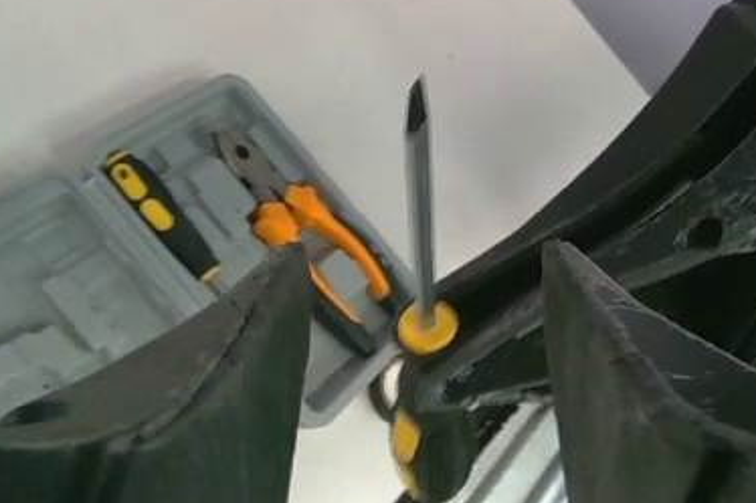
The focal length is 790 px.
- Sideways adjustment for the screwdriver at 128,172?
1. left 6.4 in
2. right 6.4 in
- 1
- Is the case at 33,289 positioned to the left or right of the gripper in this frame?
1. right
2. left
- 2
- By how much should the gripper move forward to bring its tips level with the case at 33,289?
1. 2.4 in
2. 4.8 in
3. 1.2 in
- 2
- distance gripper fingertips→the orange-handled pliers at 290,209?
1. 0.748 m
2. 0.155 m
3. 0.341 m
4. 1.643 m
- 3
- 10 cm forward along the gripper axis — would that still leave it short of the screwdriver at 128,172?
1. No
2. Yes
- 2
